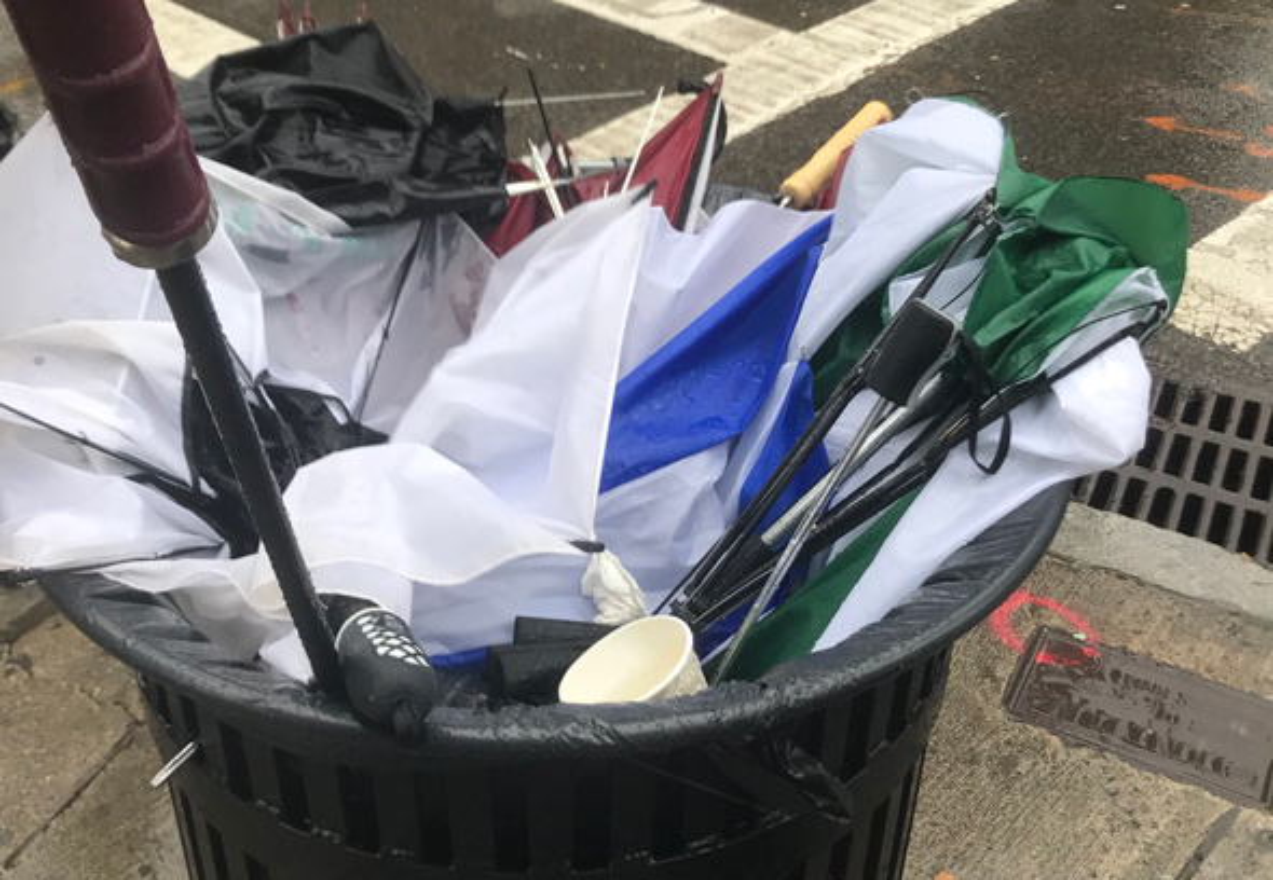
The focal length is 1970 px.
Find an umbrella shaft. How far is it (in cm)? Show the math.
Location: (249, 462)
Endpoints: (175, 268), (335, 686)
Size in the image = sqrt((335 - 175)^2 + (686 - 268)^2) = 448 px
Real size ≈ 21.7 cm
Depth = focal length * real size / size in the image = 1970 * 21.7 / 448 = 95.4 cm
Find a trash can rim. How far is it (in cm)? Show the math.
Location: (568, 725)
Endpoints: (93, 639), (1043, 553)
Size in the image = sqrt((1043 - 93)^2 + (639 - 553)^2) = 954 px
Real size ≈ 53.8 cm
Depth = focal length * real size / size in the image = 1970 * 53.8 / 954 = 111.1 cm
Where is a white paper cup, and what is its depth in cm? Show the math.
Location: (637, 665)
Endpoints: (559, 686), (693, 650)
Size in the image = sqrt((693 - 559)^2 + (686 - 650)^2) = 139 px
Real size ≈ 8.7 cm
Depth = focal length * real size / size in the image = 1970 * 8.7 / 139 = 123.3 cm
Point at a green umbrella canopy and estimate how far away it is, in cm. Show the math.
Location: (1008, 331)
Endpoints: (732, 676), (1129, 184)
Size in the image = sqrt((1129 - 732)^2 + (676 - 184)^2) = 632 px
Real size ≈ 44.3 cm
Depth = focal length * real size / size in the image = 1970 * 44.3 / 632 = 138.1 cm
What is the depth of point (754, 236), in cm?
160.9
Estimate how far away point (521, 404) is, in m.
1.486
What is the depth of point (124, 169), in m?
0.862
